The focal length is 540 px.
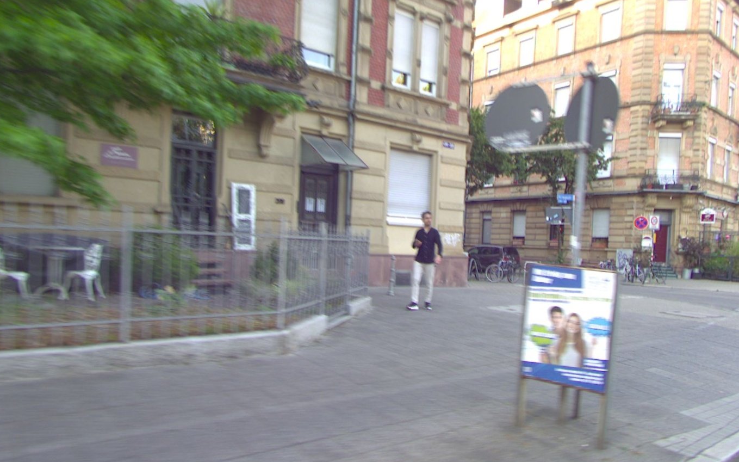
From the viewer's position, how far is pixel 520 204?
35.0 m

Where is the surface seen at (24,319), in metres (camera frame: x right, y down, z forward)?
(-3.26, 0.80, 5.02)

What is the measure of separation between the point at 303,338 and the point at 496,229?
3169 cm

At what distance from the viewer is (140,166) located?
417 inches

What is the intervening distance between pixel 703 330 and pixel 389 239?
745 centimetres

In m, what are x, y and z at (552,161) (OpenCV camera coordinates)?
(9.41, -3.43, 28.17)

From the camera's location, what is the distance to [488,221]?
3755 cm

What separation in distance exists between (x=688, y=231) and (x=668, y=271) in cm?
513

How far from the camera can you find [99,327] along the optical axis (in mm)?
5136

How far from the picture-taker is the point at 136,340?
490 centimetres

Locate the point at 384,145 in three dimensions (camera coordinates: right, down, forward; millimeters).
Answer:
(388, -2130, 14120)

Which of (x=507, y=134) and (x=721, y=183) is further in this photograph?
(x=721, y=183)

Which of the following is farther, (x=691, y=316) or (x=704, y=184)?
(x=704, y=184)

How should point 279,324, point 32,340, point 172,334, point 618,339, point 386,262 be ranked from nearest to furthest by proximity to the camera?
point 32,340 < point 172,334 < point 279,324 < point 618,339 < point 386,262

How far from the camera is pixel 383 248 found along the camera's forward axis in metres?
14.1

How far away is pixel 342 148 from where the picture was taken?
43.1 ft

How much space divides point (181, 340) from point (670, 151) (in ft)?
98.7

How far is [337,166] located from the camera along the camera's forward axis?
13634 mm

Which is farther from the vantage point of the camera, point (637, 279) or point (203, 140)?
point (637, 279)

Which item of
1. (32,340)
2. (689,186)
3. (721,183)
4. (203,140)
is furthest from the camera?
(721,183)

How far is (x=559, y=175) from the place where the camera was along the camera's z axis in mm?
28819

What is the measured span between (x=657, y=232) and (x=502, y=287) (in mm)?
13172

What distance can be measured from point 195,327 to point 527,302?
3365 mm
